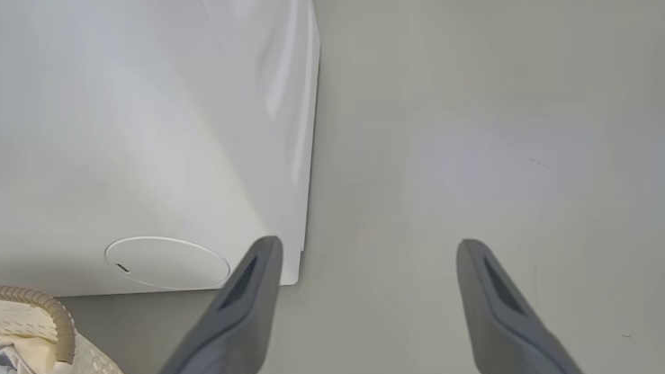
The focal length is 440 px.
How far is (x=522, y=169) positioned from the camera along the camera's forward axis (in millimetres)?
490

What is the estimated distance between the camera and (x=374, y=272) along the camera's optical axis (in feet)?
1.461

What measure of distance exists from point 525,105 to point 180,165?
0.442 meters

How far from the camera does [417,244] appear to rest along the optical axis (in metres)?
0.457

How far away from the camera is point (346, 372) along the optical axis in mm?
394

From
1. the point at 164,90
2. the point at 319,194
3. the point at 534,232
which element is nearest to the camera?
the point at 164,90

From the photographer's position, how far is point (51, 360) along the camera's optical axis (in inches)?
14.82

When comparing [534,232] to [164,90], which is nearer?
[164,90]

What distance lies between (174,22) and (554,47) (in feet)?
1.866

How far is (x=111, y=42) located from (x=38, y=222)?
0.204m

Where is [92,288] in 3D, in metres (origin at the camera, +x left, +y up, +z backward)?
(0.236, -0.100, -0.444)

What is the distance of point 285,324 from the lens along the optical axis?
1.412ft

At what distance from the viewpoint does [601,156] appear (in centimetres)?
48.2

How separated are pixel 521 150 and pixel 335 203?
0.227 metres

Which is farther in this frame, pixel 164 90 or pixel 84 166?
pixel 84 166

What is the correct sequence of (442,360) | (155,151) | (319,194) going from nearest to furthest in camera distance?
1. (155,151)
2. (442,360)
3. (319,194)

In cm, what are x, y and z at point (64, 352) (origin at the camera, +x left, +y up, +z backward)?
(18.1, -11.2, -30.5)

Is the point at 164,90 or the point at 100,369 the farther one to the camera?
the point at 100,369

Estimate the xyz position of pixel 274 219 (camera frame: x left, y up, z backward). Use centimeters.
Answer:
(4.6, -2.6, -36.1)

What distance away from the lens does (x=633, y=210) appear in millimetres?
436

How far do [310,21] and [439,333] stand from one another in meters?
0.416

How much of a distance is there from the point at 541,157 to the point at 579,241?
111mm

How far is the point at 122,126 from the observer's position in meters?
0.253
